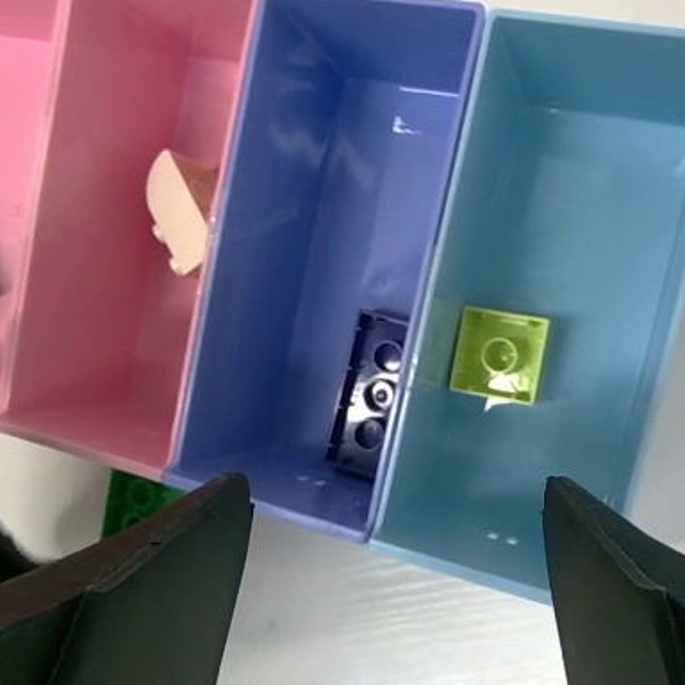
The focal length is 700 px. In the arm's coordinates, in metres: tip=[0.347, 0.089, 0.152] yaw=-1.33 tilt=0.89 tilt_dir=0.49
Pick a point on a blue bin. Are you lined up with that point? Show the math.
Blue bin: pixel (352, 248)
Where the gripper would land if it went straight down: (504, 447)
Gap right in the picture ≈ -0.064 m
Gap up in the picture ≈ 0.080 m
Picture right, in the arm's axes = (cos(yaw), sin(yaw)) = (cos(-1.33), sin(-1.33)) = (0.238, -0.971)
Picture up, in the arm's axes = (-sin(yaw), cos(yaw)) = (0.971, 0.238)
Move = gap right * picture right + gap up * picture up = -0.064 * (0.238, -0.971) + 0.080 * (0.971, 0.238) = (0.062, 0.081) m
Target = tip + move = (0.347, 0.089) + (0.062, 0.081) = (0.409, 0.170) m
Distance to move = sqrt(0.062^2 + 0.081^2) = 0.102 m
Lined up (within 0.02 m)? 0.102 >= 0.02, so no
